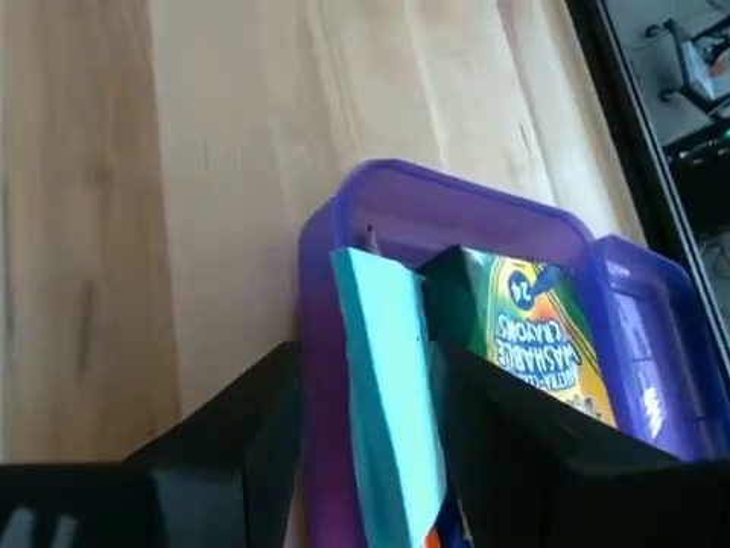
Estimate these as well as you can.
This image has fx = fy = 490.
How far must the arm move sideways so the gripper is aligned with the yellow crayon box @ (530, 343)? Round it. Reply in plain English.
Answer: Probably 6 cm to the right.
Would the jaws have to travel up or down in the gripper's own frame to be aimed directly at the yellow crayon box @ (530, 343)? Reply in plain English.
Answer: It's down.
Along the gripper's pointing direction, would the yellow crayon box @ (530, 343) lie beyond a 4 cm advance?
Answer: Yes.
